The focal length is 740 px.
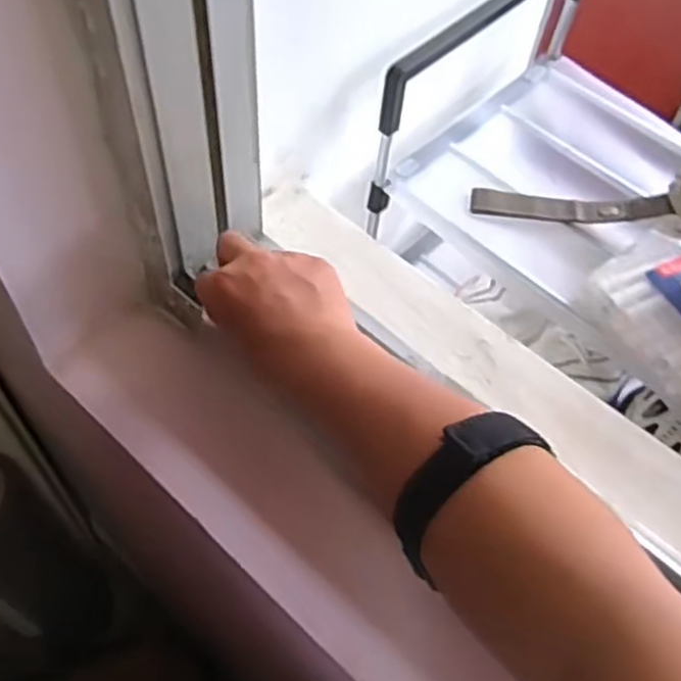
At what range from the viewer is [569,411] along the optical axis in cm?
55.0

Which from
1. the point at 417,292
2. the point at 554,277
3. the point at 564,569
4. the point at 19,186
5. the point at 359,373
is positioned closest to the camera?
the point at 564,569

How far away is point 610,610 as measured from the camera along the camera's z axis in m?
0.27

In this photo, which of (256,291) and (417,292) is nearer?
(256,291)

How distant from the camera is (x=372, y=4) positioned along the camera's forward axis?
637 mm

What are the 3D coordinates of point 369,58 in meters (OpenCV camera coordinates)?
(0.022, -0.246, 0.657)

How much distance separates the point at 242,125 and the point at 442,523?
0.30 metres

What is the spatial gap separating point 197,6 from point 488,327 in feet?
1.07

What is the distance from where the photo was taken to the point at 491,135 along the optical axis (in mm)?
771

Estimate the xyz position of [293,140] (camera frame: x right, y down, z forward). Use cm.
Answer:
(-4.2, -16.6, 61.9)

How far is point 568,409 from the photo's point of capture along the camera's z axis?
0.55 meters

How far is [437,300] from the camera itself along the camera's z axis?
608mm

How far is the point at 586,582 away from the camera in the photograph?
10.98 inches

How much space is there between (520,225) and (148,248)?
35.9 centimetres

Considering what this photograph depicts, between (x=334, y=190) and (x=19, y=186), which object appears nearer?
(x=19, y=186)

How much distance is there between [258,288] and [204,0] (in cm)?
15.9

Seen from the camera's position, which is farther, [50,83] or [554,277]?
[554,277]

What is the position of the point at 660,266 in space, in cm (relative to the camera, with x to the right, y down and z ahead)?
(26.0, -6.0, 63.6)

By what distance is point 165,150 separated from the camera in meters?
0.45

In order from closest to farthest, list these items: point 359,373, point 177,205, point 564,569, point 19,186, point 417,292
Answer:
point 564,569
point 359,373
point 19,186
point 177,205
point 417,292

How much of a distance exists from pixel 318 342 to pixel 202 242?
6.53 inches

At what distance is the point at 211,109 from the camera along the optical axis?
454 millimetres
